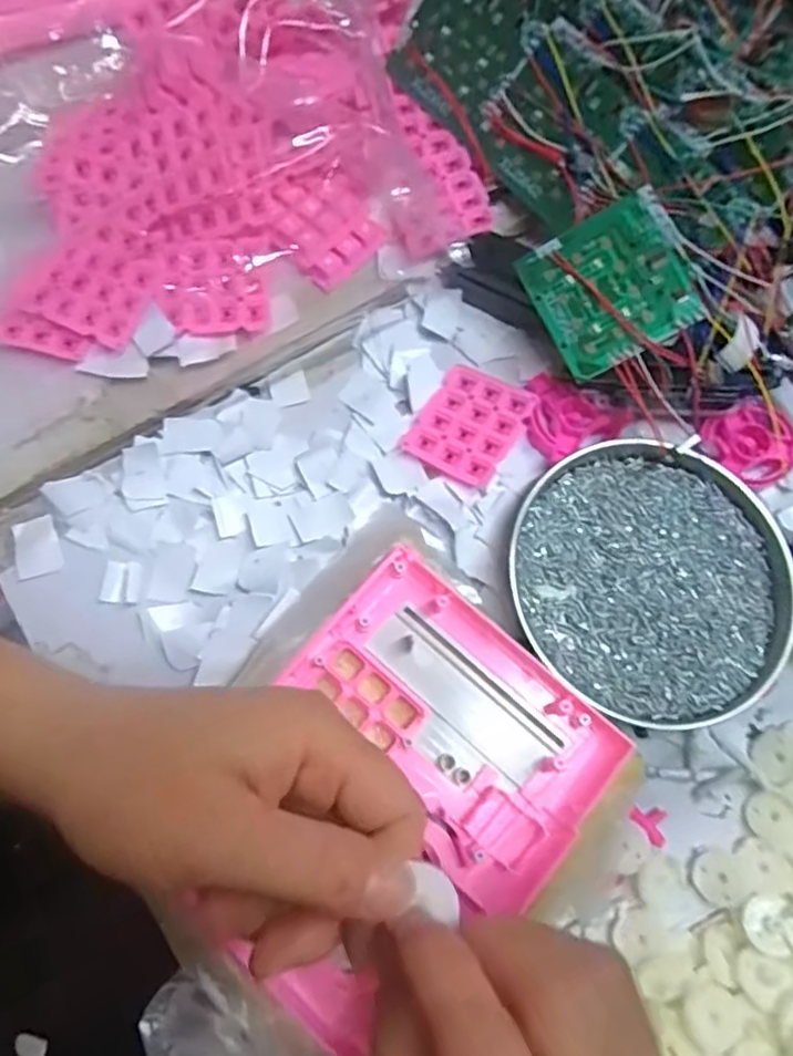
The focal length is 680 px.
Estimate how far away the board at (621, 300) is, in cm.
33.7
